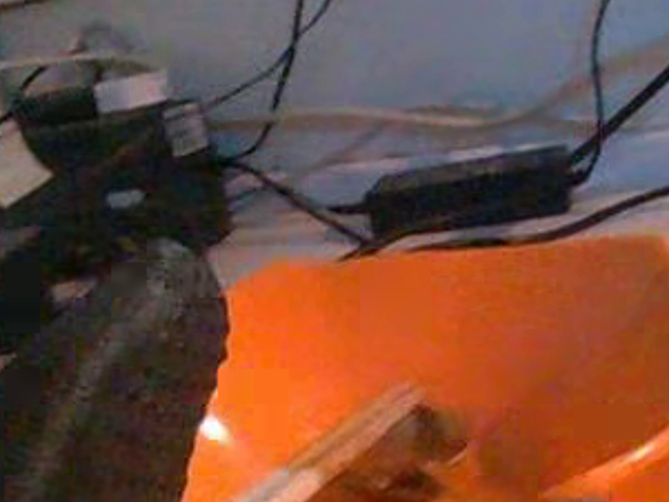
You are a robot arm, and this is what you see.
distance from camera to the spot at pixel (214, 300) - 9.9 cm
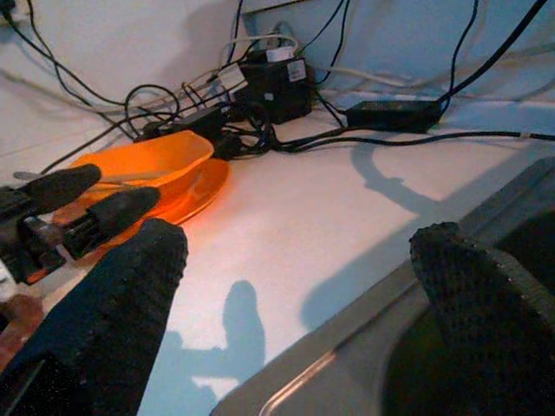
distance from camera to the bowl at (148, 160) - 48.3 cm
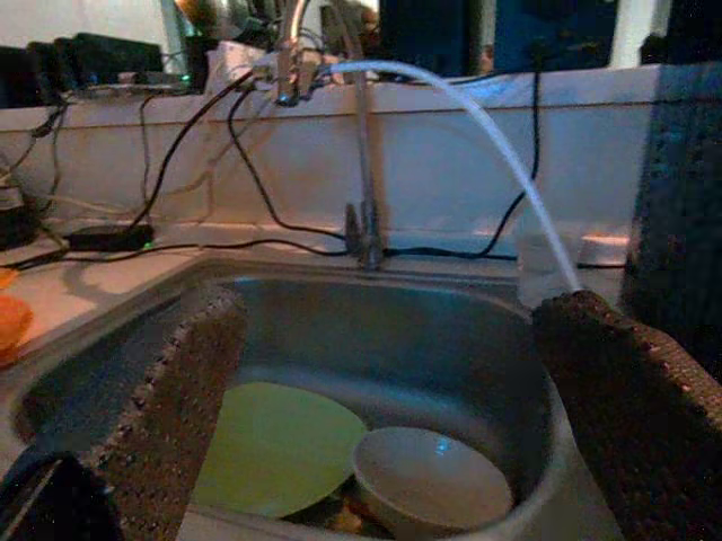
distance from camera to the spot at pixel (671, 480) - 6.4 cm
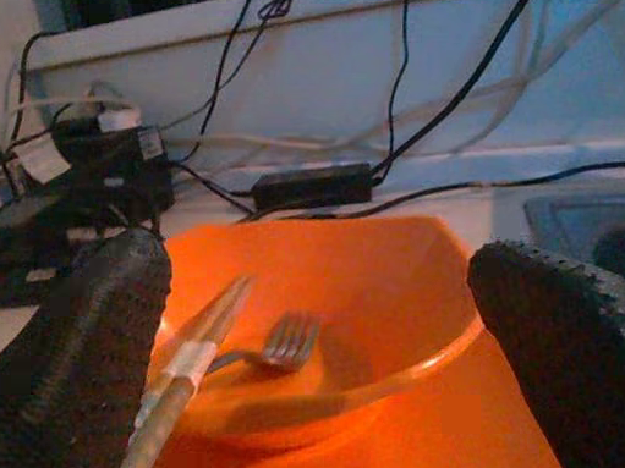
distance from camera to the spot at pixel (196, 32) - 54.8 cm
